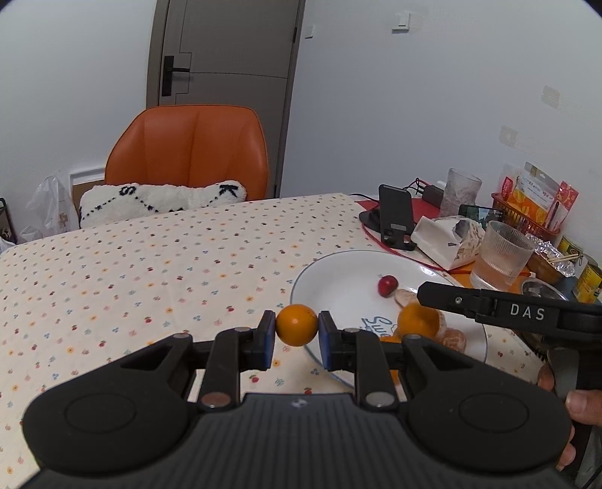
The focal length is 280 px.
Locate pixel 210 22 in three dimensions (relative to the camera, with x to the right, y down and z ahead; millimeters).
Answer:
(-486, -1251, 1090)

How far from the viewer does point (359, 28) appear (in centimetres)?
96.7

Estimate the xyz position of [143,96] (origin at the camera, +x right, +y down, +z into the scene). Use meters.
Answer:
(-0.836, -0.833, 1.165)

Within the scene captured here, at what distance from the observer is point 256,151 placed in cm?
65.7

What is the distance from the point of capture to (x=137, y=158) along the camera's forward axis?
2.133 feet

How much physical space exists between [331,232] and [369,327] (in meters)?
0.21

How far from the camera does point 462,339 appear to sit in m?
0.23

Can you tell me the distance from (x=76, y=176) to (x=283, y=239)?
4.915ft

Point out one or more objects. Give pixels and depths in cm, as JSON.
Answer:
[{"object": "white plate", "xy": [339, 278], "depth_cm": 30.9}, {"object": "tablecloth", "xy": [151, 263], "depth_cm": 31.9}]

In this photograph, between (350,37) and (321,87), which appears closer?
(350,37)

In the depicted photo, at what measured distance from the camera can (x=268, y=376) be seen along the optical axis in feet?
0.72

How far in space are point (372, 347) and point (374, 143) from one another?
45.67 inches

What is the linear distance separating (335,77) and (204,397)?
147.4 cm

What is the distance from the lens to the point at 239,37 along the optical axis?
4.001 feet

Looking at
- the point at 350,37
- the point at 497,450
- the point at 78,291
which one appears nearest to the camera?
the point at 497,450

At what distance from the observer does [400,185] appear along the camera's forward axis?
1029mm

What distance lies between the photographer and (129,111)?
1.17 m

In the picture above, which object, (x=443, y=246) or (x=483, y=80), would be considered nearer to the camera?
(x=443, y=246)
